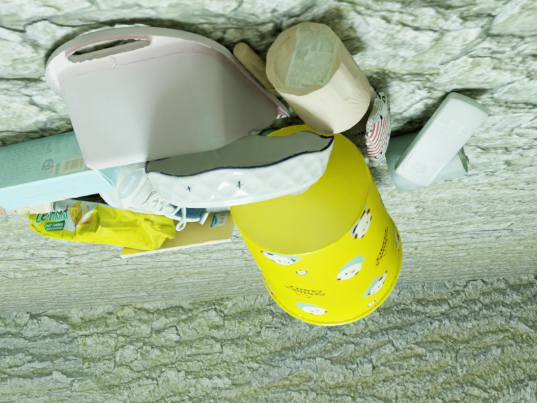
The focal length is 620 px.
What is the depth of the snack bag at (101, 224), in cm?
104.5
